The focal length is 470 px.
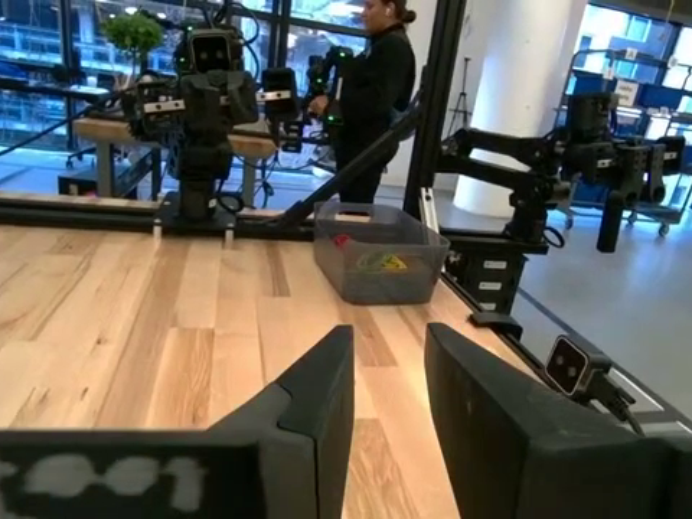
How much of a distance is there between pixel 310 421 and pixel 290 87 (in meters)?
0.61

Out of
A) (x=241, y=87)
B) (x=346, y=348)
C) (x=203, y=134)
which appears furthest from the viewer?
(x=203, y=134)

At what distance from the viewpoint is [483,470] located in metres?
0.07

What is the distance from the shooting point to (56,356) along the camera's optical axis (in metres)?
0.40

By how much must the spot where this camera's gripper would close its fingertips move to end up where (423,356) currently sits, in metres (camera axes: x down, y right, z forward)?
(0.080, 0.068, 0.370)

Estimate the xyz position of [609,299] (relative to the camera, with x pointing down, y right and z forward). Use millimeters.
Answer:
(264, 1753, 3069)

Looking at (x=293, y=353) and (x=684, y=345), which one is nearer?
(x=293, y=353)

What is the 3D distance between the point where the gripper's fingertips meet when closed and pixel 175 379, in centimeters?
33.3

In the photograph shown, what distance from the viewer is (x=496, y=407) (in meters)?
0.07

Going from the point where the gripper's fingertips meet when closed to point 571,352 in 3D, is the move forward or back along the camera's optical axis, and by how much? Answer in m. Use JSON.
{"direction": "forward", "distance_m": 0.316}

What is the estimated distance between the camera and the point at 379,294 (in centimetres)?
58.3

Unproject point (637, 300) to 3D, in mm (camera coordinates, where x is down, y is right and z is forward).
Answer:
(277, 1972, 3104)

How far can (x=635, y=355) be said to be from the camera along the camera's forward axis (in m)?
2.36

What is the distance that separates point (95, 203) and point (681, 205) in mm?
5617

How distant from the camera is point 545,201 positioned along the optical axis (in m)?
0.83

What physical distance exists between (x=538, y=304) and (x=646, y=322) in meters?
0.67

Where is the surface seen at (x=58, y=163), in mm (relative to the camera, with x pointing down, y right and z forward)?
(-797, -2391, 3895)

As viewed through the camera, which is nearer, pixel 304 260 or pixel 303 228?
pixel 304 260

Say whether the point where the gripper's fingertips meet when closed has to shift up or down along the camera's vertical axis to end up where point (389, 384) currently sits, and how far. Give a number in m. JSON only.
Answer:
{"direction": "down", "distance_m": 0.093}

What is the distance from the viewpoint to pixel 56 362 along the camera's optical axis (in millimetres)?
393

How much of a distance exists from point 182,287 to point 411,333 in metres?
0.28

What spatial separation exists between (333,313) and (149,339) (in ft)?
0.66

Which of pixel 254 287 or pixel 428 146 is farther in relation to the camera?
pixel 428 146

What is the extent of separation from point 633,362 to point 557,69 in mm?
2451

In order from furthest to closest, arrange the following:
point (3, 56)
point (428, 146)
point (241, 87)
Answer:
point (3, 56) > point (428, 146) > point (241, 87)

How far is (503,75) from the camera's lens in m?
3.70

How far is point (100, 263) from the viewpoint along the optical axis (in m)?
0.59
